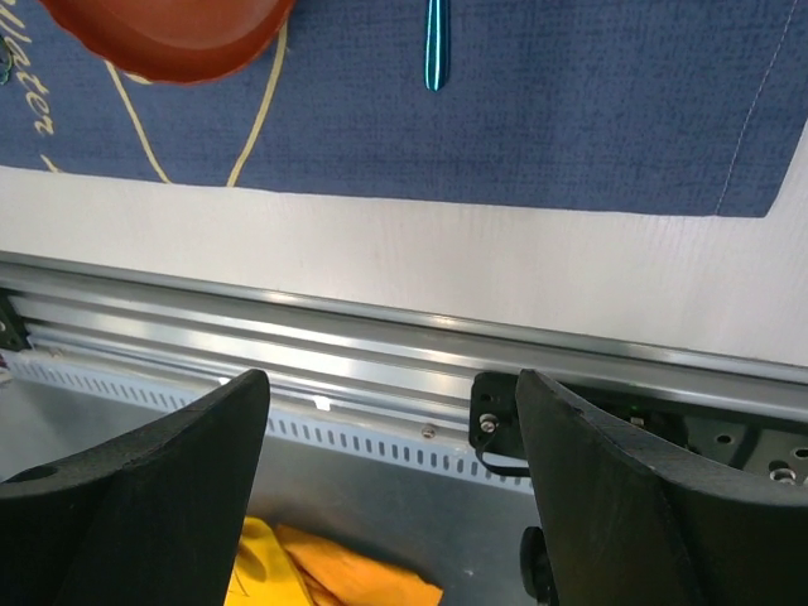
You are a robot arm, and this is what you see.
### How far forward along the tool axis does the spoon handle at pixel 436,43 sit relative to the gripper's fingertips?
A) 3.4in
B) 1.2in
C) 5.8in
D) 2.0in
C

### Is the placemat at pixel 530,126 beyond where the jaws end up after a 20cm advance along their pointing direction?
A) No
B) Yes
A

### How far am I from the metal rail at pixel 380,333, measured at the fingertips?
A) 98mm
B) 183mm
B

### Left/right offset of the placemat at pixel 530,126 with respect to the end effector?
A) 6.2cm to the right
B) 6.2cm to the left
A

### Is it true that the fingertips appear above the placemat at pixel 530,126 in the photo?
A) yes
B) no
B

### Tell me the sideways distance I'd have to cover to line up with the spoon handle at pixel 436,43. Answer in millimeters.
18mm to the right

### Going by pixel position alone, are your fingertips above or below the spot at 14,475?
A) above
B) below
A

